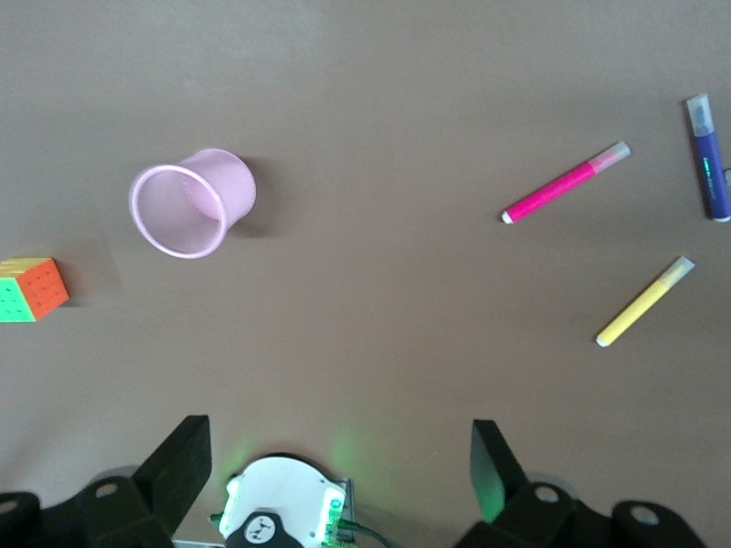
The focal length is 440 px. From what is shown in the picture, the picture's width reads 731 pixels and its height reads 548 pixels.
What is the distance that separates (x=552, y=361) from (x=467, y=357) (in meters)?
0.105

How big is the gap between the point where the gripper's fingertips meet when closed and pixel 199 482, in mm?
50

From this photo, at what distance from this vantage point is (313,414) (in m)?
0.632

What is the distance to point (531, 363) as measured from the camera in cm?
55.9

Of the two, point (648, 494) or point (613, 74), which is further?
point (648, 494)

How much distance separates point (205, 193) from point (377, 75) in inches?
8.82

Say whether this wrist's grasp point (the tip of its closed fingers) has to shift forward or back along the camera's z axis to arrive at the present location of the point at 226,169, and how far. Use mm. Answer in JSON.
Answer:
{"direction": "forward", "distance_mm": 282}

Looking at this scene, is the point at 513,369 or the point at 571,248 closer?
the point at 571,248

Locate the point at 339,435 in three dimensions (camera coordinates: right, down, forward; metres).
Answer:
(-0.042, 0.229, 0.647)

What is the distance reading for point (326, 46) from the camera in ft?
1.370

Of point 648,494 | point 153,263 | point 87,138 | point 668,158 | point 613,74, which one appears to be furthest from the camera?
point 648,494

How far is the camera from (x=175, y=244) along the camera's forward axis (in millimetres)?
432

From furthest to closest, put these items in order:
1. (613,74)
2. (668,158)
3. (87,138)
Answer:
(87,138) → (668,158) → (613,74)

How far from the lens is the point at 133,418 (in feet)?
2.202

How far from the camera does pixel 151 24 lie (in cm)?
42.3

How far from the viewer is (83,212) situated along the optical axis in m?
0.520

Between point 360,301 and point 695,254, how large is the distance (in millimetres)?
374

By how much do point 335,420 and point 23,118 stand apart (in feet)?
1.718

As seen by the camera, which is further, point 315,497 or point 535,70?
point 315,497

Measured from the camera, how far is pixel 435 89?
0.426 m

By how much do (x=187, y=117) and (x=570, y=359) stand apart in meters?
0.525

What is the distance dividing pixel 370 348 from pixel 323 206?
0.196 meters

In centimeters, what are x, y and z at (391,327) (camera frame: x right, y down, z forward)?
(2.8, 6.0, 55.4)

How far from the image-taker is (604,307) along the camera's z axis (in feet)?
1.688

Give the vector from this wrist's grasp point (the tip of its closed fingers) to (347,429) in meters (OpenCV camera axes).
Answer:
(-0.020, 0.157, 0.476)

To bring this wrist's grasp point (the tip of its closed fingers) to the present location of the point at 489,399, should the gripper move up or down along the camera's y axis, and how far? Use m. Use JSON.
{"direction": "down", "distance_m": 0.099}

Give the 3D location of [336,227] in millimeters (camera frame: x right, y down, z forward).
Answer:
(-36, -58, 500)
